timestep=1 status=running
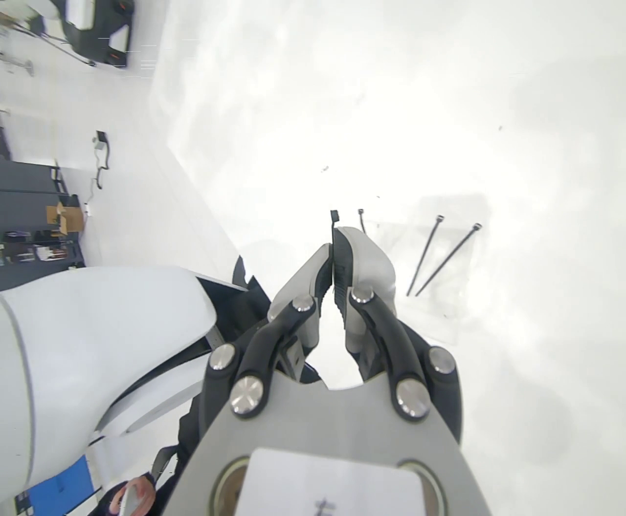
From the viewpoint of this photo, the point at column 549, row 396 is 0.172 m away.
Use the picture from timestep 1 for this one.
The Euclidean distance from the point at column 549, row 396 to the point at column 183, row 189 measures 2.072 m.
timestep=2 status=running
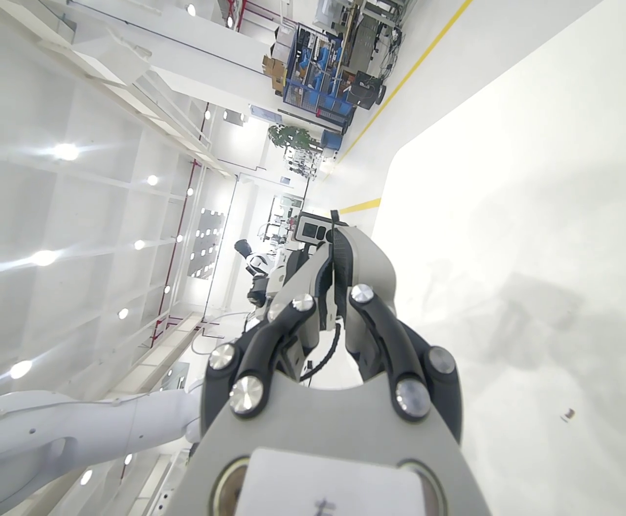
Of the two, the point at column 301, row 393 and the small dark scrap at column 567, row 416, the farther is the small dark scrap at column 567, row 416.
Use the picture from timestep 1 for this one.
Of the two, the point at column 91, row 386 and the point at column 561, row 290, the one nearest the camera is the point at column 561, row 290.
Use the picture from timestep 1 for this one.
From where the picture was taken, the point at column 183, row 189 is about 1.679 m away.
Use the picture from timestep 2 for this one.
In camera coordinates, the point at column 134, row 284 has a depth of 5.161 m.
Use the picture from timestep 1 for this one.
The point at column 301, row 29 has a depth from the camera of 0.260 m.
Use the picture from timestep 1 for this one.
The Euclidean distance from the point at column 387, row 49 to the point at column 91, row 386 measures 0.477 m.
